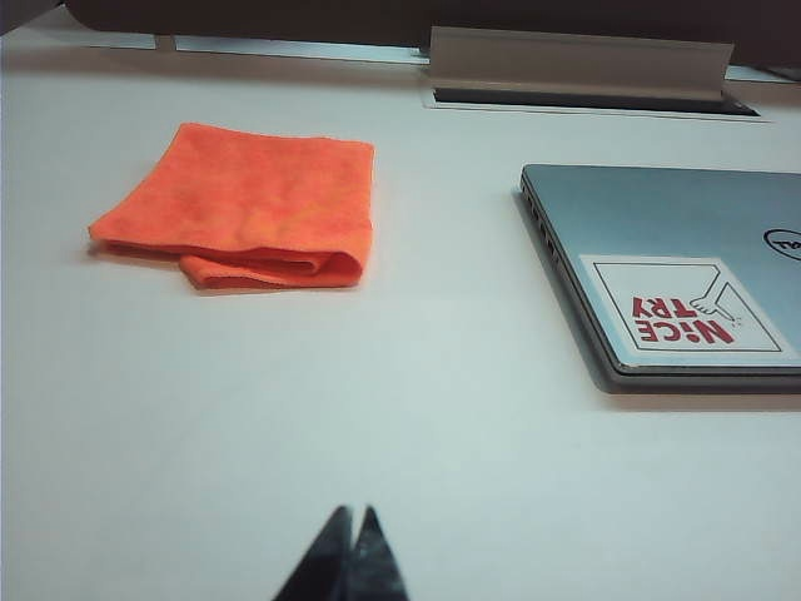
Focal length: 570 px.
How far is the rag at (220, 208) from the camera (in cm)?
37.8
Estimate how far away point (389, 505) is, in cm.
23.0
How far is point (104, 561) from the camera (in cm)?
20.5
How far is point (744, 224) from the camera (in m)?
0.396
